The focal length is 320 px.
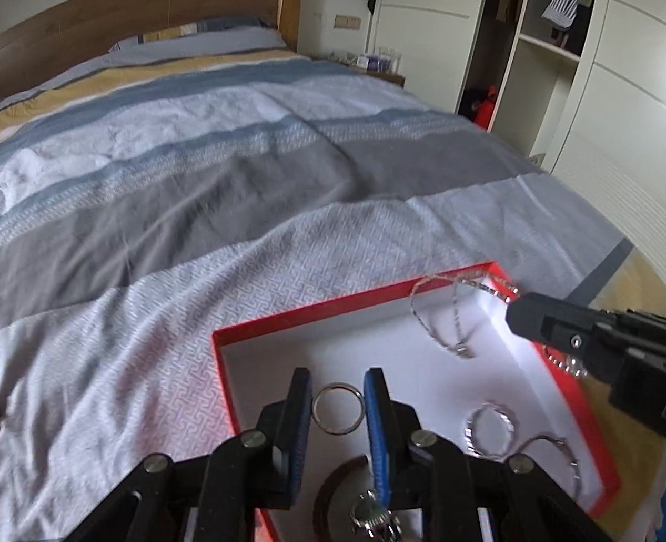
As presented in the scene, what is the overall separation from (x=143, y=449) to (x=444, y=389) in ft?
0.630

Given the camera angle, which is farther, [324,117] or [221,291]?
[324,117]

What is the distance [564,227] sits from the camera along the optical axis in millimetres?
342

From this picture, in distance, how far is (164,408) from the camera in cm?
16.4

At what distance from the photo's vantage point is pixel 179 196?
12.11 inches

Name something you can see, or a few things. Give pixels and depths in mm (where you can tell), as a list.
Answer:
- dark bangle (331,491)
- red box (291,315): 178 mm
- silver ring (337,408)
- charm (378,520): 132 mm
- striped blanket (186,175): 337 mm
- wardrobe (633,70)

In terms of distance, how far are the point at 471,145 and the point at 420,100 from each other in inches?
10.46

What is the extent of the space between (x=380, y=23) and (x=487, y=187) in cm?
174.7

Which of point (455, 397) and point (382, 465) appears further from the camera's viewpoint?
point (455, 397)

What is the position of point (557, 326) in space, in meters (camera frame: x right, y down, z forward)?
(0.091, 0.021, 0.106)

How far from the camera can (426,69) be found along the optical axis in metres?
1.347

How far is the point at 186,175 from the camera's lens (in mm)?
339

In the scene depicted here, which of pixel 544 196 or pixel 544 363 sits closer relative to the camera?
pixel 544 363

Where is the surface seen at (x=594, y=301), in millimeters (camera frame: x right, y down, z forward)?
(271, 26, 254)

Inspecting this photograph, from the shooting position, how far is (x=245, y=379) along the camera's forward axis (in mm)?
181

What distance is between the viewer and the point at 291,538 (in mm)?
121

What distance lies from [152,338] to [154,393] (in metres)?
0.039

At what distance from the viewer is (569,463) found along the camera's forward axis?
0.506 feet
